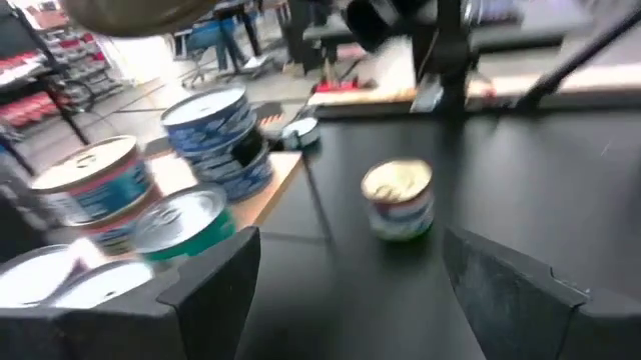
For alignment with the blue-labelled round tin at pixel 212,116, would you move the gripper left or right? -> Left.
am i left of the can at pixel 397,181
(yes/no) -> Yes.
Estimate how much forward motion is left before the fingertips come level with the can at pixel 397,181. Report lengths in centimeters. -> 30.2 centimeters.
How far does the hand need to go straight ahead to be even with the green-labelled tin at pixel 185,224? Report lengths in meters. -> 0.145 meters.
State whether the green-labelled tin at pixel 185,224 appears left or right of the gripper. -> Left.
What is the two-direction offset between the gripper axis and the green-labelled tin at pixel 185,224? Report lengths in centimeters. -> Left by 12.6 centimeters, then down by 7.0 centimeters.
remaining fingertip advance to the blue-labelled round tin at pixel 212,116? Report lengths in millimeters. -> 190 millimeters.
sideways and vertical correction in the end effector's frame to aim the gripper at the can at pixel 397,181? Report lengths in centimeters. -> Right by 8.5 centimeters, then down by 8.7 centimeters.
